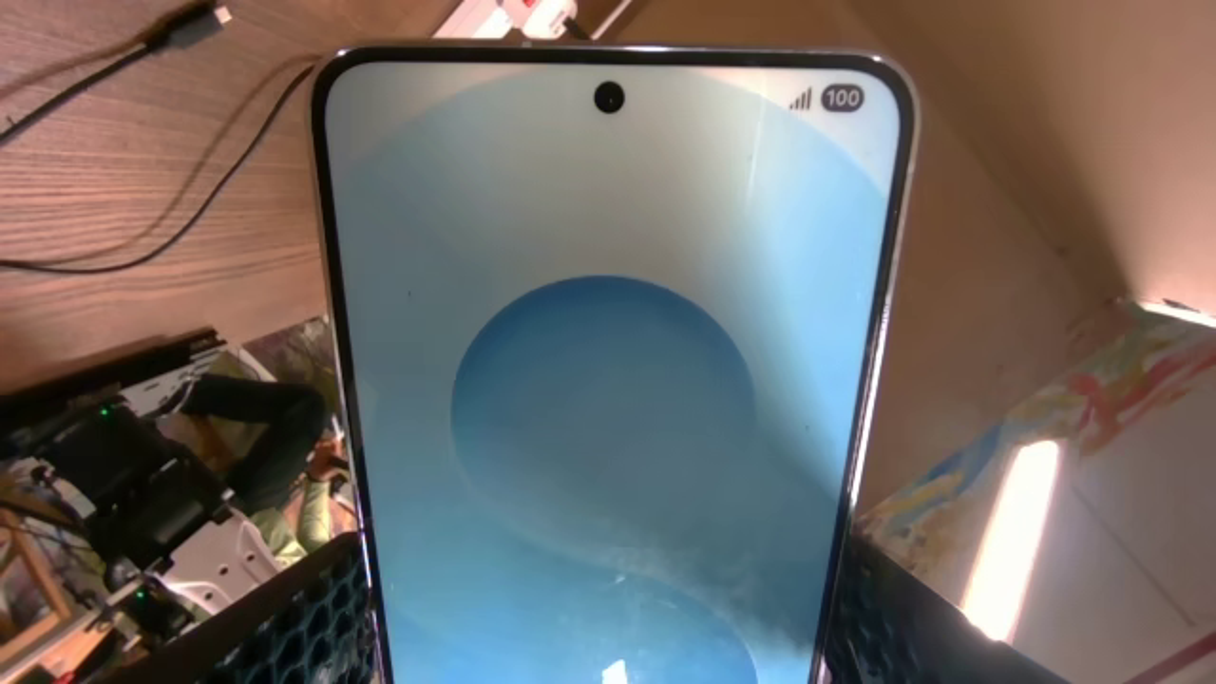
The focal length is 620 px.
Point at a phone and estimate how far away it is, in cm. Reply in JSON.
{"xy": [610, 211], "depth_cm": 7.3}
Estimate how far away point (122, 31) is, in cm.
26.9
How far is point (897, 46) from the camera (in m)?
0.773
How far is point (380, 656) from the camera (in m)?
0.093
